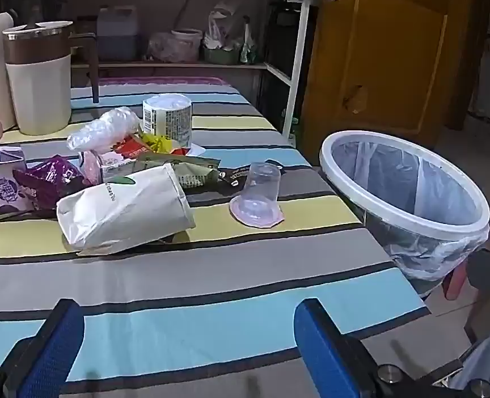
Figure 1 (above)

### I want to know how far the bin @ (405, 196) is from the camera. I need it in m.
0.532 metres.

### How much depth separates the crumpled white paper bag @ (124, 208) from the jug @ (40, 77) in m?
0.125 metres.

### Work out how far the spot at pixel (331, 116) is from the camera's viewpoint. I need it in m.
1.423 metres.

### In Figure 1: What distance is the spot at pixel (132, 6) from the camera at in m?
1.127 metres.

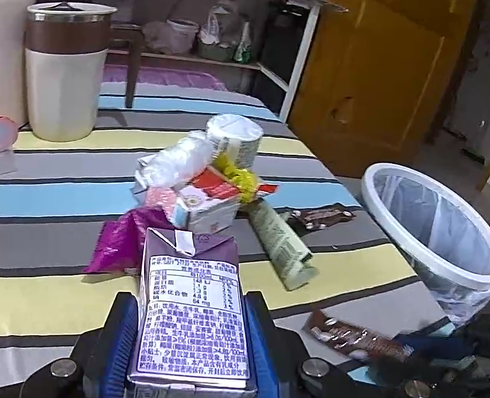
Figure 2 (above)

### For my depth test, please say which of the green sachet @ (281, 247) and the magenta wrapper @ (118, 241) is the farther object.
The green sachet.

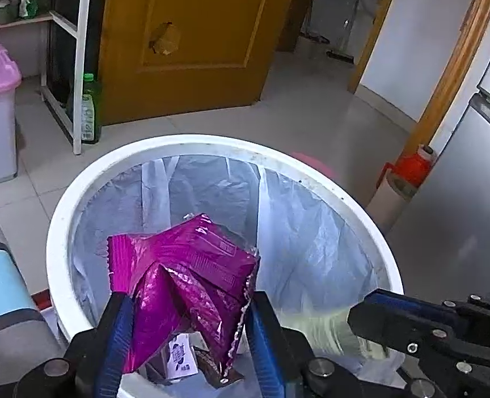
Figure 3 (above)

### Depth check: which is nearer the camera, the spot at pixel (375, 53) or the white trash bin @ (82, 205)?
The white trash bin @ (82, 205).

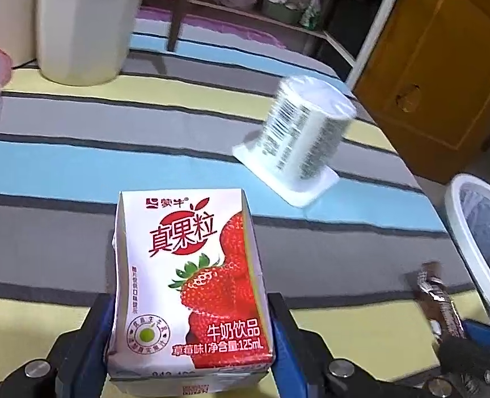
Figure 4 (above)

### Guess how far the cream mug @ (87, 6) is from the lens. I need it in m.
0.192 metres.

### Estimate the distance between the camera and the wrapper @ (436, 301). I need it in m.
0.191 metres.

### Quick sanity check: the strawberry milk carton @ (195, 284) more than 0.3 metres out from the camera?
No.

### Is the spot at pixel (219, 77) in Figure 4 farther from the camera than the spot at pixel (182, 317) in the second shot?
Yes.

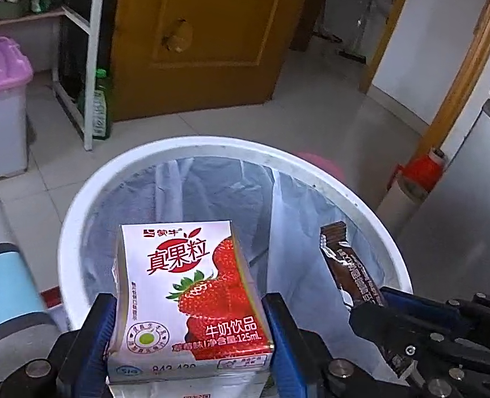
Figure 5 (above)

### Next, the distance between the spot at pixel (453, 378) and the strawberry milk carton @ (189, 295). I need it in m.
0.102 metres.

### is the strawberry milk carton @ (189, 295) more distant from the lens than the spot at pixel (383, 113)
No.

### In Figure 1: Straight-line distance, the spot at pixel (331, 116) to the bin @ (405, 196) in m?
0.960 metres.

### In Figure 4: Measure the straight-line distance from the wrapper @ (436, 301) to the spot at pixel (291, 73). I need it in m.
0.287 metres.

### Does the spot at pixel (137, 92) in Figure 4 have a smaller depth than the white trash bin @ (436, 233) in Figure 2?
Yes.

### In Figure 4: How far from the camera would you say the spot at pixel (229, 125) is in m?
0.257 metres.

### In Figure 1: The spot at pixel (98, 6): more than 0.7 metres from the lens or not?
Yes.

